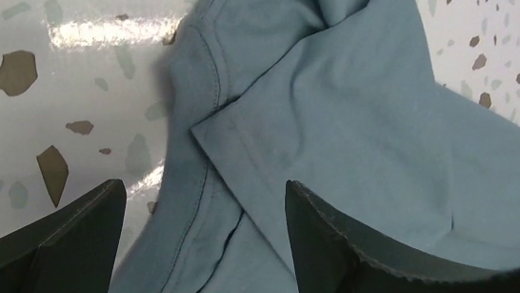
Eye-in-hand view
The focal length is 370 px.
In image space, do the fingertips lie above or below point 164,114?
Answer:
Below
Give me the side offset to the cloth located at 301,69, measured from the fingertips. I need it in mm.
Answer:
Right by 53 mm
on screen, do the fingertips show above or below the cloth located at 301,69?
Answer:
Below
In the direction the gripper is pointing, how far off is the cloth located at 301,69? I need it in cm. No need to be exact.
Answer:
9 cm
